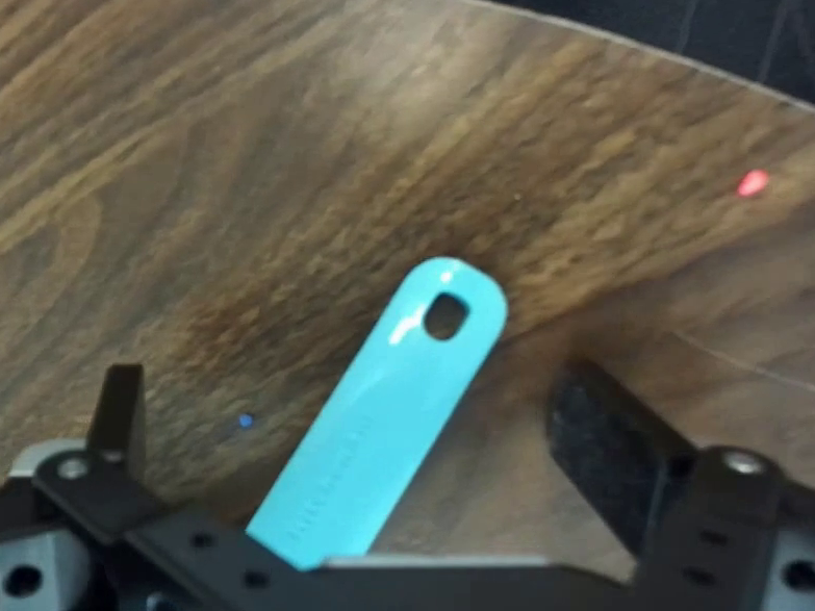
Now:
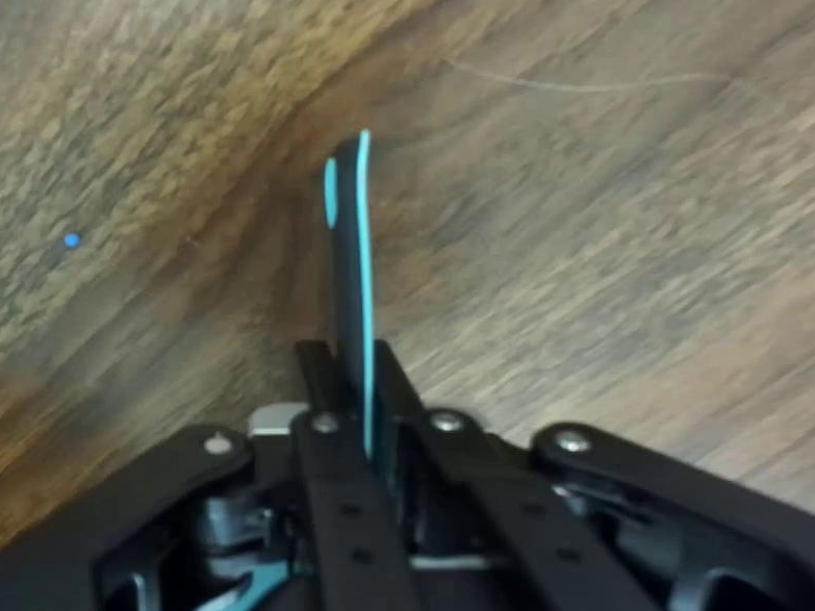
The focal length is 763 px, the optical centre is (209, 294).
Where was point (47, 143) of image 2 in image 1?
[243, 327]
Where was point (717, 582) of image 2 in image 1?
on the gripper
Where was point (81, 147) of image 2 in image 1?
[274, 338]
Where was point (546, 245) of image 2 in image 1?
hidden
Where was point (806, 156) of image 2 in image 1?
out of view
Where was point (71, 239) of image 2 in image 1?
[244, 420]
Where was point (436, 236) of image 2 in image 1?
hidden
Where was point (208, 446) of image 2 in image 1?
on the gripper
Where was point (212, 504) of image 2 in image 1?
on the gripper
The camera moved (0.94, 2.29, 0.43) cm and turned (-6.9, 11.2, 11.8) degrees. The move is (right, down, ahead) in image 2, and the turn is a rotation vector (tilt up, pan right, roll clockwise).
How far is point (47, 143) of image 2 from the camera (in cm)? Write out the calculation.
In image 1: (243, 327)
Lens distortion: small
Without the rotation = (243, 327) rotated by (6.9, -11.2, -11.8) degrees = (90, 243)
Shift in y = 243 - 143 = 100 px
Pixels from centre = 243 - 294 = -51 px
Depth = (focal length * move down - pixels from centre * move ahead) / shift = (763 * 2.29 - (-51) * 0.43) / 100 = (1747.27 - (-21.93)) / 100 = 1769.2 / 100 = 17.7 cm
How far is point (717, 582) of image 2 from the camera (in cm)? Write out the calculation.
In image 1: it moves with the camera, so can't triangulate
Estimated depth ≈ 10.2 cm
